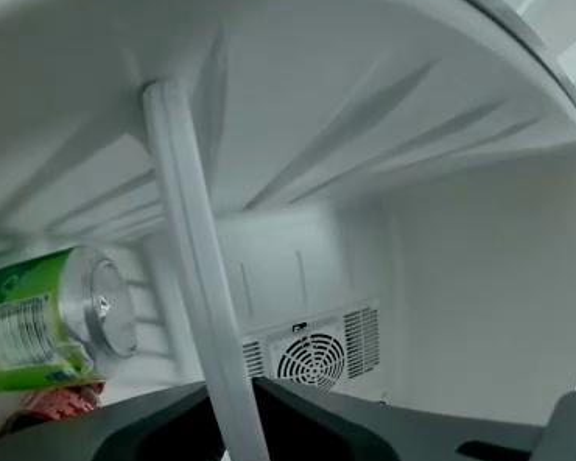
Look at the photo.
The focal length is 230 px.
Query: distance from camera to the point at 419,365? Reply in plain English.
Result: The estimated depth of the point at 419,365 from the camera is 0.256 m.
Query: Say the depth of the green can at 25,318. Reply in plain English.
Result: From where the picture was taken, the green can at 25,318 is about 0.048 m away.
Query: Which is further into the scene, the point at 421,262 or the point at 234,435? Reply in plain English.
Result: Ranking the point at 421,262 and the point at 234,435 by depth, the farther comes out as the point at 421,262.
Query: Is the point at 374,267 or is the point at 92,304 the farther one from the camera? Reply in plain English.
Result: For the point at 374,267 versus the point at 92,304, the deeper object is the point at 374,267.
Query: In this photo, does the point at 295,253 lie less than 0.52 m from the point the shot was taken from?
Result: yes
